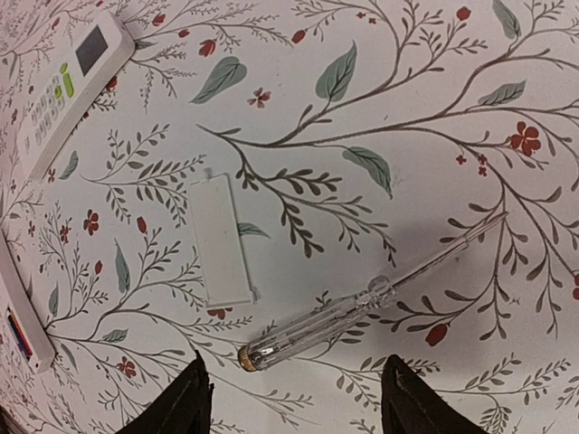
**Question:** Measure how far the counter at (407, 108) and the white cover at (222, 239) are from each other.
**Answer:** 10.2 centimetres

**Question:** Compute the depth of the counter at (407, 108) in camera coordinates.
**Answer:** 12.1 centimetres

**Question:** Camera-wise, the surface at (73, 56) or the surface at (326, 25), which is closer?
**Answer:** the surface at (326, 25)

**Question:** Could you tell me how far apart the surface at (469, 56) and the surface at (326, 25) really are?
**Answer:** 7.1 centimetres

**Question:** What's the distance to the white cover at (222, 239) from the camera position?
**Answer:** 14.1 centimetres

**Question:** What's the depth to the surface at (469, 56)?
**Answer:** 11.3 centimetres

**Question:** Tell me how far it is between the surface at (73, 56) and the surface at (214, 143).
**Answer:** 14.8 centimetres

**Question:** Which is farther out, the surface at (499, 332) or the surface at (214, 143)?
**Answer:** the surface at (214, 143)

